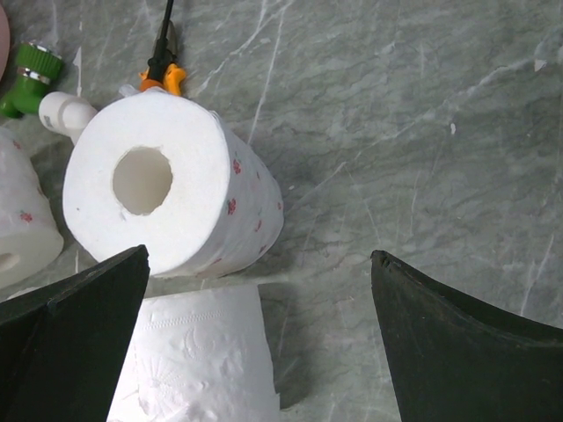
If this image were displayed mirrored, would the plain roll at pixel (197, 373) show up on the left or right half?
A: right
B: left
A
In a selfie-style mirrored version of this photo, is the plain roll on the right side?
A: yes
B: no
A
